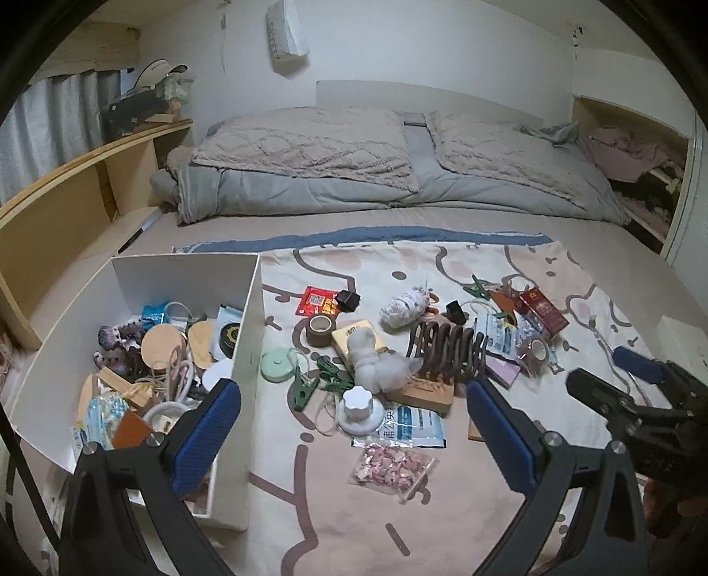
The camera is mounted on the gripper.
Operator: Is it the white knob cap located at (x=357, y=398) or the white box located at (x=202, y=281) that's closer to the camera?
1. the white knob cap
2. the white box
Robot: 1.
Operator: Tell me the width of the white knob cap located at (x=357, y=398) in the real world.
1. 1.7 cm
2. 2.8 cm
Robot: 2.
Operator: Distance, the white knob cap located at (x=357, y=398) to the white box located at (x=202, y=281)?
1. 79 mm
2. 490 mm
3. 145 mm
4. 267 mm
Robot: 4.
